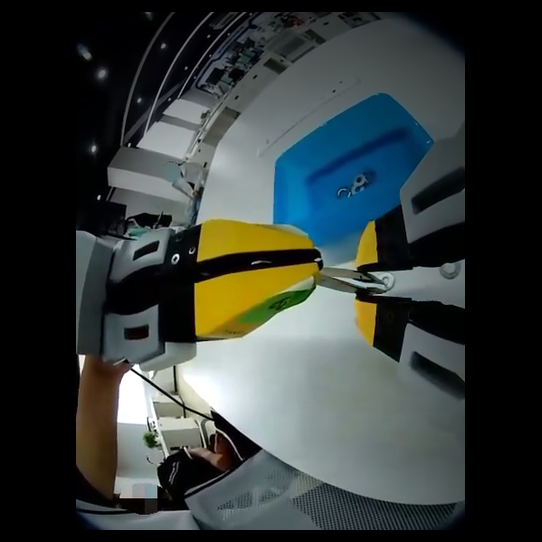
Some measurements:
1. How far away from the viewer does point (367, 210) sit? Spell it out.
fourteen centimetres
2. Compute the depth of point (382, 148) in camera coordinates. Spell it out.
fifteen centimetres
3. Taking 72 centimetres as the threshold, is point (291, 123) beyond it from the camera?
no
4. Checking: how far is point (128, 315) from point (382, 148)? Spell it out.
twenty-seven centimetres
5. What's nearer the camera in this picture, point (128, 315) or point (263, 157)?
point (128, 315)
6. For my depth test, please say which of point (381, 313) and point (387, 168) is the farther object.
point (387, 168)
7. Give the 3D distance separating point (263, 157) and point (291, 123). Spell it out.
ten centimetres
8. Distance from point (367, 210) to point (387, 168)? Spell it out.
seven centimetres
